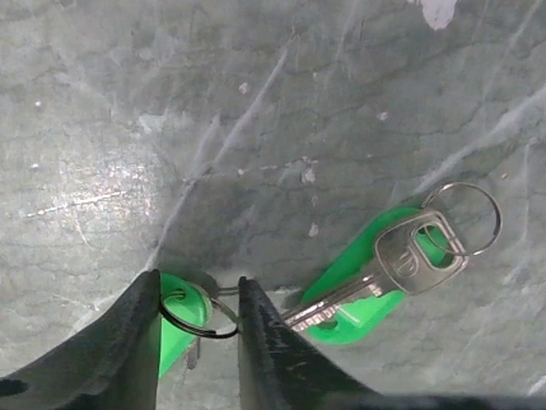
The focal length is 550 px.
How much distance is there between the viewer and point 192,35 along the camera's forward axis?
12.4cm

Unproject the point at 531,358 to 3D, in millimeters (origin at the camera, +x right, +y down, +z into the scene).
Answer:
(76, 46, 168)

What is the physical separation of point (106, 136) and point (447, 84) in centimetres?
8.2

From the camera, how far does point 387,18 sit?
4.86 inches

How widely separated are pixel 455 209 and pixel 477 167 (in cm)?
1.2

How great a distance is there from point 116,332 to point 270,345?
0.092 feet

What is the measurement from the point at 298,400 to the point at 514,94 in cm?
9.5

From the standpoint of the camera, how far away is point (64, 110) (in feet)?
0.431

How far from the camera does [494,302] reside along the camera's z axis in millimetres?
158

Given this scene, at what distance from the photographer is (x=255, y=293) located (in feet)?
0.408

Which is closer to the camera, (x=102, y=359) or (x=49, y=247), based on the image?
(x=102, y=359)

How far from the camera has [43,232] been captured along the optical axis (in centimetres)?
14.6

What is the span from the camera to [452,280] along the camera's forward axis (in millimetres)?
155

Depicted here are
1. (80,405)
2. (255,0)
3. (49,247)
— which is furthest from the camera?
(49,247)

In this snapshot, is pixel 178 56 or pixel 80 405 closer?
pixel 80 405

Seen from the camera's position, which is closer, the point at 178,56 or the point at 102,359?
the point at 102,359

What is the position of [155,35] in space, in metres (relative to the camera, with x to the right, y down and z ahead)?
(-0.027, -0.038, 0.124)

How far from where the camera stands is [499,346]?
0.166 metres

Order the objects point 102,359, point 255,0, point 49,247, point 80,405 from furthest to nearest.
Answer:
point 49,247 > point 255,0 > point 102,359 > point 80,405

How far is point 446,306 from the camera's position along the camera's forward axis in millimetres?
159

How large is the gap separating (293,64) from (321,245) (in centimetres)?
4.9

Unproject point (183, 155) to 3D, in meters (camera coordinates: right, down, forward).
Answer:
(-0.022, -0.012, 0.137)

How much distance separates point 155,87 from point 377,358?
0.336ft
